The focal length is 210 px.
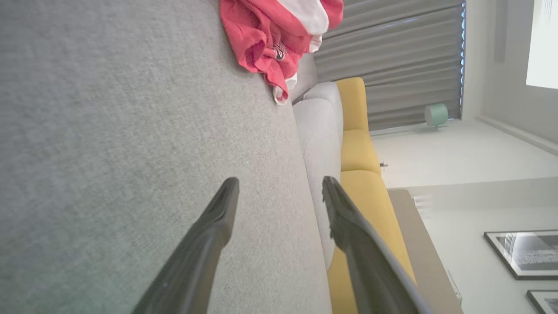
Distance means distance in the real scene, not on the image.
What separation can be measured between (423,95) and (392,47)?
2.919 feet

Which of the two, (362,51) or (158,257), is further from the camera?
(362,51)

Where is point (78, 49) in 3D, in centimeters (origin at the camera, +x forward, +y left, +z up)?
(9.1, 9.1, 5.3)

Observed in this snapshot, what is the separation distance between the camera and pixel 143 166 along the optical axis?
11.5 centimetres

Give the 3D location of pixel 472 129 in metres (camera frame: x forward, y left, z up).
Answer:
(2.823, -2.637, 0.505)

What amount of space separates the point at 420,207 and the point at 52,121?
2.37m

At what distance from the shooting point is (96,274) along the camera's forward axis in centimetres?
9.5

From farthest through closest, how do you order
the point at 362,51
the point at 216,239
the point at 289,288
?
the point at 362,51 → the point at 289,288 → the point at 216,239

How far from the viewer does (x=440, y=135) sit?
2880 millimetres

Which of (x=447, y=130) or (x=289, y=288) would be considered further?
(x=447, y=130)

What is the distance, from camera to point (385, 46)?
3145mm

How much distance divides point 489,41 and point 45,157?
431.5cm

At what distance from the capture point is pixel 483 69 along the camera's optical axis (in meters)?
2.88

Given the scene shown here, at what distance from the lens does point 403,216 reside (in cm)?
160.1

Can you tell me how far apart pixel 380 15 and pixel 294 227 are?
3812 millimetres

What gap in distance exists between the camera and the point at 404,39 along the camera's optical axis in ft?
9.99

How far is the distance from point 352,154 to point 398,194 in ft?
1.75

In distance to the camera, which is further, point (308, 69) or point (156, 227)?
point (308, 69)

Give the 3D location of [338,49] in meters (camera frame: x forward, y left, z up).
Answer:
(3.331, -0.932, 1.843)

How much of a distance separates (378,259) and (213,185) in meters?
0.13

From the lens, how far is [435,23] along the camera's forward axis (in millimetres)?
2866

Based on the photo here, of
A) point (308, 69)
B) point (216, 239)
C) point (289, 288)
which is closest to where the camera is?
point (216, 239)

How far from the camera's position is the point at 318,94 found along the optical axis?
180.0 centimetres
